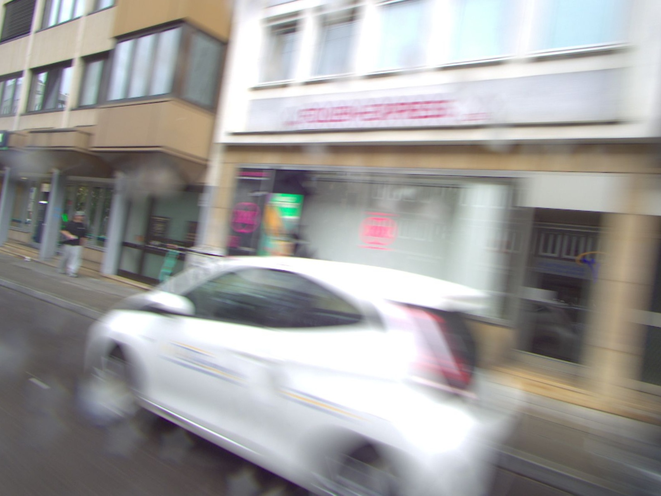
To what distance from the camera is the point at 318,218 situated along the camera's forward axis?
26.7ft

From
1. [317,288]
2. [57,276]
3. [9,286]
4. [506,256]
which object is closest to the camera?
[317,288]

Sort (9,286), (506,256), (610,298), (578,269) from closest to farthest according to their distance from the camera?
(610,298) → (506,256) → (578,269) → (9,286)

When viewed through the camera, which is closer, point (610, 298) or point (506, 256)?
point (610, 298)

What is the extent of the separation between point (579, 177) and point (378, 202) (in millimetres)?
3297

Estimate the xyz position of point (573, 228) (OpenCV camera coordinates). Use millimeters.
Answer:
(3648, -284, 5904)

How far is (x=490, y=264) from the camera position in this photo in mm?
5647

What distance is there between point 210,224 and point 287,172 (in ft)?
7.17

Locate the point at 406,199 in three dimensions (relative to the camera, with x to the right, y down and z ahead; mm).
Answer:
(1283, -776, 6796)

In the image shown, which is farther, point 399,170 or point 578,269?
point 578,269

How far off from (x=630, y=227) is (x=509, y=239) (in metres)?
2.54

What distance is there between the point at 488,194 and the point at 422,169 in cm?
105

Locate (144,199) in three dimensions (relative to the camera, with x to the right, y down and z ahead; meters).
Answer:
(-5.02, -1.27, 11.44)

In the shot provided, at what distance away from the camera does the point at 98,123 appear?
997cm

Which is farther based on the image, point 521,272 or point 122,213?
point 122,213

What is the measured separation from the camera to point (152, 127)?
8.75 metres

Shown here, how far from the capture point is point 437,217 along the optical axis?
266 inches

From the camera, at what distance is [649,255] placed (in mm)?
4707

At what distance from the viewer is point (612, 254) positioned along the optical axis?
15.7ft

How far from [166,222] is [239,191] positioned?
269 centimetres

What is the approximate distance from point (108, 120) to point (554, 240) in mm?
10170

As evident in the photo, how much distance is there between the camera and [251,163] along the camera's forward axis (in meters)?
8.41

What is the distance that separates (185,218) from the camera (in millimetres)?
9591
